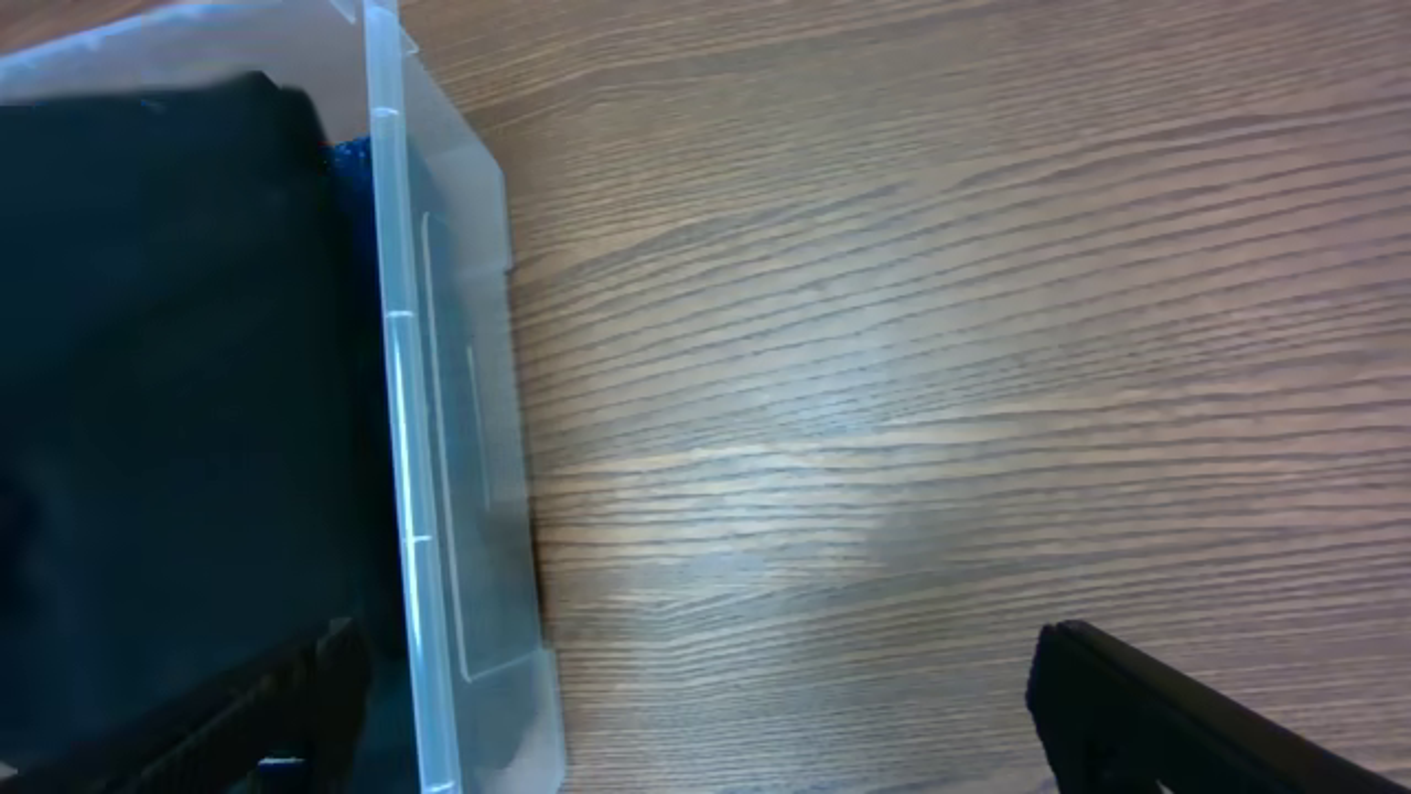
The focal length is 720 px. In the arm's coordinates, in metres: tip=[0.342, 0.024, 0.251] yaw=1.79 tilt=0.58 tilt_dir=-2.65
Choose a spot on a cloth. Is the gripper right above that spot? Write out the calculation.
Cloth: at (155, 331)
Spot straight below the gripper: (795, 532)
Offset right in the picture ≈ -0.243 m
Offset up in the picture ≈ 0.082 m
Picture right, in the arm's axes = (cos(yaw), sin(yaw)) = (cos(1.79), sin(1.79)) = (-0.217, 0.976)
Picture up, in the arm's axes = (-sin(yaw), cos(yaw)) = (-0.976, -0.217)
Move = offset right × picture right + offset up × picture up = -0.243 × (-0.217, 0.976) + 0.082 × (-0.976, -0.217) = (-0.027, -0.255) m
Target = tip + move = (0.342, 0.024) + (-0.027, -0.255) = (0.315, -0.231) m
Distance to move = √((-0.027)² + (-0.255)²) = 0.256 m
Lined up (within 0.02 m)? 0.256 ≥ 0.02, so no
